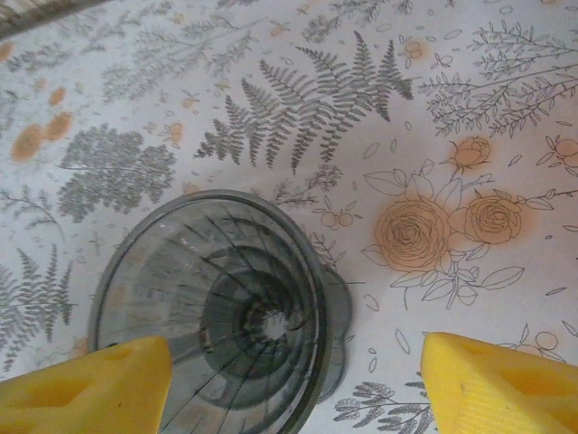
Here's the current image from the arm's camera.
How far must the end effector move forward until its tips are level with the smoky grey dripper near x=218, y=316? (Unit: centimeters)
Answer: Estimated 7.8 centimeters.
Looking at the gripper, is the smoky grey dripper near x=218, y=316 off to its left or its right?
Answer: Easy: left.
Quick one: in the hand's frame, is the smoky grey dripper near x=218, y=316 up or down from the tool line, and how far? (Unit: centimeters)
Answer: Move 5.5 centimeters down.
